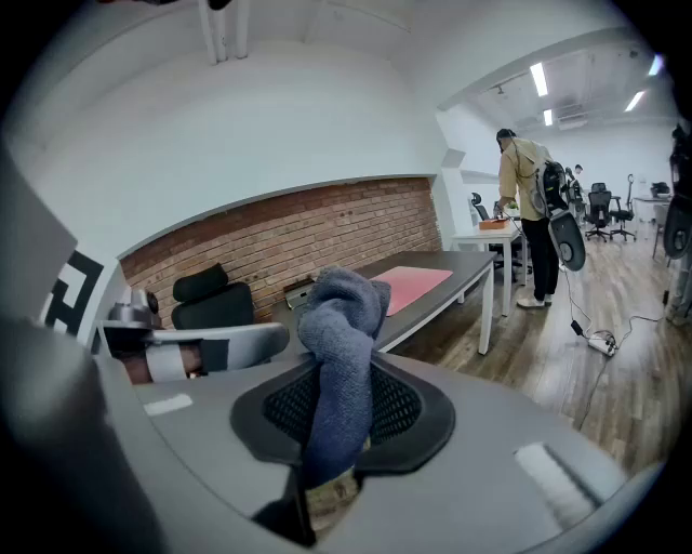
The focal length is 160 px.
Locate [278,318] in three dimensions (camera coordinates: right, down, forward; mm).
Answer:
(-348, 233, 775)

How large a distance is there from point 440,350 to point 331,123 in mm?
1940

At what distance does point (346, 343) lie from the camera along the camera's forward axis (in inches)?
3.53

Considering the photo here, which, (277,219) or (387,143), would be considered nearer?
(277,219)

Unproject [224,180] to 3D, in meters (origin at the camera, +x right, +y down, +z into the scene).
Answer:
(-0.709, -0.534, 0.739)

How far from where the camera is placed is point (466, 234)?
4.595 ft

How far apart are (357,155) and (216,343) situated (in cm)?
135.3

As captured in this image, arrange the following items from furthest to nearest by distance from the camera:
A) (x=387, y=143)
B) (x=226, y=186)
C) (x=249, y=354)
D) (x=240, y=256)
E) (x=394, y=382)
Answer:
(x=387, y=143), (x=240, y=256), (x=226, y=186), (x=249, y=354), (x=394, y=382)

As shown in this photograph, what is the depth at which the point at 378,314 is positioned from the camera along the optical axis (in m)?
0.112

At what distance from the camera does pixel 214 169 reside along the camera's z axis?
70.2 cm

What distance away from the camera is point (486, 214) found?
1842 millimetres

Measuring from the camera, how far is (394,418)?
0.067m

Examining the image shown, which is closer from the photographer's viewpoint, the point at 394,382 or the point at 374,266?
the point at 394,382

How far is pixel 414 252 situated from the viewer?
4.218 ft

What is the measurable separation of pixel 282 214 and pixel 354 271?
666 mm

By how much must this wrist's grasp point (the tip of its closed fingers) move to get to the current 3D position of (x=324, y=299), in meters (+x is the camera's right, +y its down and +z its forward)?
(-0.008, -0.035, 0.005)

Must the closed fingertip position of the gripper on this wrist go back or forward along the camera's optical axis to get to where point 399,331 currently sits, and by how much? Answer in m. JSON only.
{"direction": "forward", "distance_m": 0.347}

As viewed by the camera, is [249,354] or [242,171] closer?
[249,354]

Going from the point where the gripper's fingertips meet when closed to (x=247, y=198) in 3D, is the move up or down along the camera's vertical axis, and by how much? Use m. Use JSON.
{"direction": "up", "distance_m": 0.484}

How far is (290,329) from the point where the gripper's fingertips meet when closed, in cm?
59.8

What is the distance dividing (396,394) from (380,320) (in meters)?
0.052

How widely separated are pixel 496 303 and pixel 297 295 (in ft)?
6.481

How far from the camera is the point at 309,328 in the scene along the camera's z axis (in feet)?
0.323

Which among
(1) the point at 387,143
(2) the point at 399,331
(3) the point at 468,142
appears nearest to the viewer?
(2) the point at 399,331

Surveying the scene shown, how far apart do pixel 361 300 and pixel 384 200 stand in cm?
143.6

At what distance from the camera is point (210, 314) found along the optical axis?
0.769 meters

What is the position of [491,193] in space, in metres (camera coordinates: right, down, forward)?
(2.693, -1.483, 2.283)
